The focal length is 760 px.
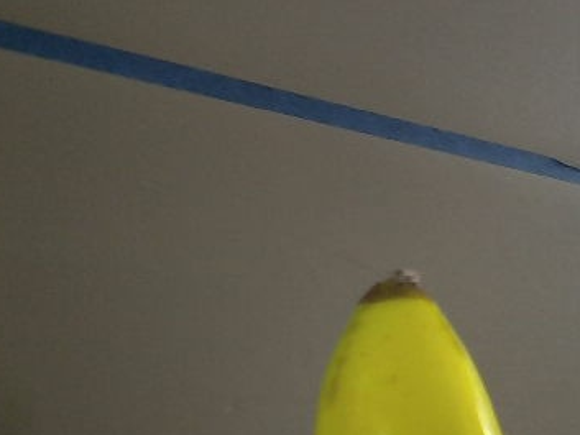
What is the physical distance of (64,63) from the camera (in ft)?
1.01

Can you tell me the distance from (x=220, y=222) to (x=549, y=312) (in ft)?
0.61

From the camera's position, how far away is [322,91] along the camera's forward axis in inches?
13.53

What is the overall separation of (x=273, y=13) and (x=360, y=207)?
0.09 metres

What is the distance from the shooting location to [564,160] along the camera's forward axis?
0.39 metres

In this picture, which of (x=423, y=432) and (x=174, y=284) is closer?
(x=423, y=432)

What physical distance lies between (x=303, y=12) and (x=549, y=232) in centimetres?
17.0

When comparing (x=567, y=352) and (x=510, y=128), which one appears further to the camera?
(x=567, y=352)

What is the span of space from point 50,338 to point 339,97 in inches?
6.29

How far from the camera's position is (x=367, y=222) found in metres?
0.36

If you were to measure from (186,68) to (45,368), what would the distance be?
13.5cm

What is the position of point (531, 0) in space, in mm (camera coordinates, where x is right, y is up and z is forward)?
(118, 106, 373)

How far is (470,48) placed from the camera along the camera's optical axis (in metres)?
0.36

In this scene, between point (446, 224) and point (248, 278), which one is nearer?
point (248, 278)

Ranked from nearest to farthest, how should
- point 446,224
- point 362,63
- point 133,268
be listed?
point 133,268 → point 362,63 → point 446,224

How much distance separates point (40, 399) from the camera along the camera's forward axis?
1.048ft

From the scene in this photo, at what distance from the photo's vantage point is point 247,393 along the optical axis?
34.8 cm

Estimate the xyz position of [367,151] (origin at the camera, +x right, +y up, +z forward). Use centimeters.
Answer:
(3.6, 3.0, 35.4)

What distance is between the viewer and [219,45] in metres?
0.33

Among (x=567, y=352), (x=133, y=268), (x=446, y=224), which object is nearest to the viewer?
(x=133, y=268)

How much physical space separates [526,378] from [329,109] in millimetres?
181

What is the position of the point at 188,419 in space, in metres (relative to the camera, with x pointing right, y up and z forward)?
(-0.045, -0.090, 0.340)

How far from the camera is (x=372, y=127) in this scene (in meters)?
0.35
